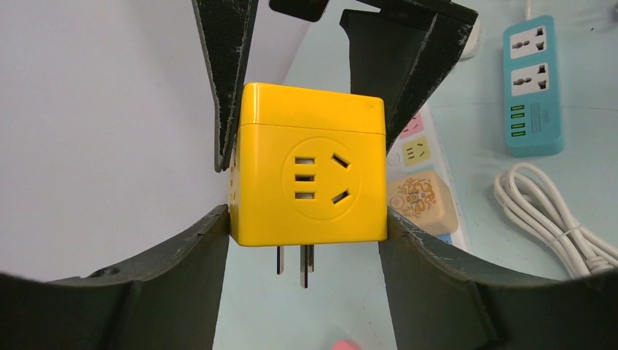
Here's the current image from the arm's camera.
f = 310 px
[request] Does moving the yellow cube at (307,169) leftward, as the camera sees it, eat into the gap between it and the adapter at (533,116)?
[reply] no
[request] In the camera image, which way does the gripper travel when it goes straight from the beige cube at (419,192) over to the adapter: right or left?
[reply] right
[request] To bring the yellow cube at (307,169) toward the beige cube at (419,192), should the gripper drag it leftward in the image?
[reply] no
